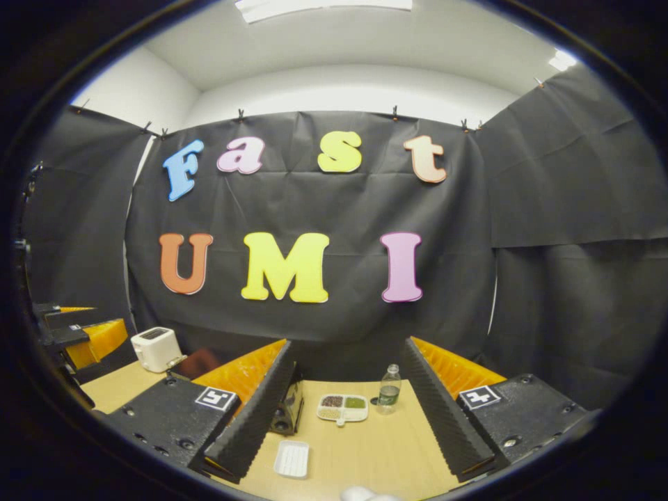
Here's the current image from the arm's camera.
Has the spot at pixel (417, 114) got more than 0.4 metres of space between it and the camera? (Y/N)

Y

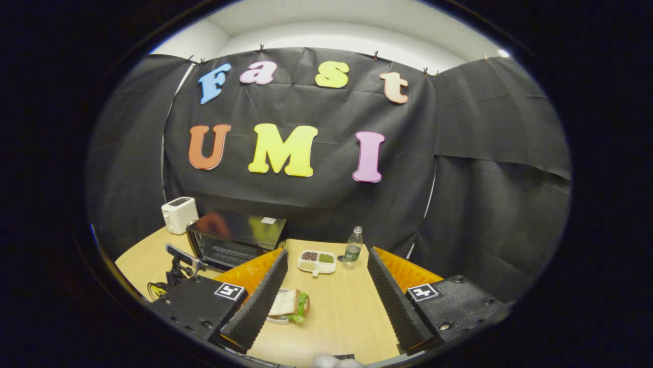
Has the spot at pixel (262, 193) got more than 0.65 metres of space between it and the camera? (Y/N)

Y

